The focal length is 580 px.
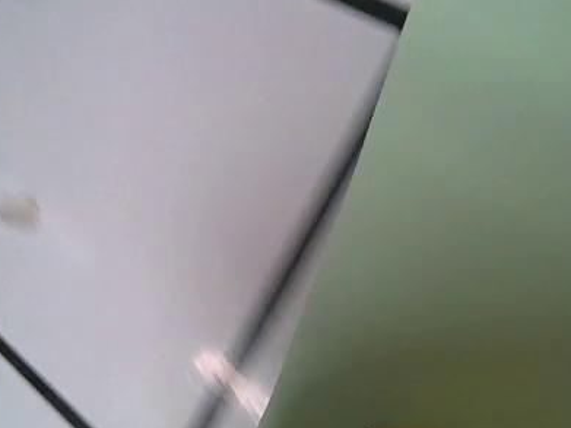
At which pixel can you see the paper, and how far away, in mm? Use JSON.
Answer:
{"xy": [545, 187], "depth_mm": 81}

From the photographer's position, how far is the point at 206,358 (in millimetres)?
108

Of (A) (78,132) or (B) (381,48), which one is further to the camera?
(A) (78,132)

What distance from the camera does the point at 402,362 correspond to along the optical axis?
3.53 inches

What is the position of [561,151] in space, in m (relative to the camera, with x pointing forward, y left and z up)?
(0.081, -0.038, 0.009)

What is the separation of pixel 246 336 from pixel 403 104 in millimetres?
49

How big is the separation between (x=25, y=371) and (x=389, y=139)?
97 mm

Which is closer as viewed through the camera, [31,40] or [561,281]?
[561,281]

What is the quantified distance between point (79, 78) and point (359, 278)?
7.5 centimetres

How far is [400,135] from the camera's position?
0.092 metres

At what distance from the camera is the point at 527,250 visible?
8.2 cm

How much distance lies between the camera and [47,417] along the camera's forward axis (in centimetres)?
12.6

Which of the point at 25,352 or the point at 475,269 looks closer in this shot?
the point at 475,269

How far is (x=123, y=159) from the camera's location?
0.389ft

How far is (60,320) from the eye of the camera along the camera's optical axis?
0.125 metres

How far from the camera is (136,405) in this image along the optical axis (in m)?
0.115

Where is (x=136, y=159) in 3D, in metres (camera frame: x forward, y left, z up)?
(0.117, 0.030, 0.011)

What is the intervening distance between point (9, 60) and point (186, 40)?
50 mm
